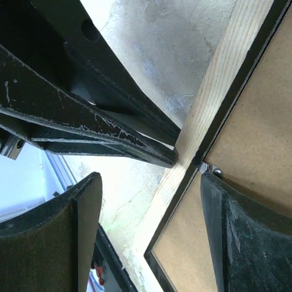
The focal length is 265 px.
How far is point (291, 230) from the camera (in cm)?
6.9
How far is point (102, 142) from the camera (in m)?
0.138
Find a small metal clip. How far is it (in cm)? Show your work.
Position in the image: (208, 168)
Edges: (199, 166), (223, 174)
Size in pixels = sqrt((223 - 199)**2 + (174 - 166)**2) = 25 px
True size ~ 1.4 cm
Distance = focal length * true size / size in pixels = 265 * 1.4 / 25 = 14.8 cm
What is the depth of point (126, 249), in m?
0.318
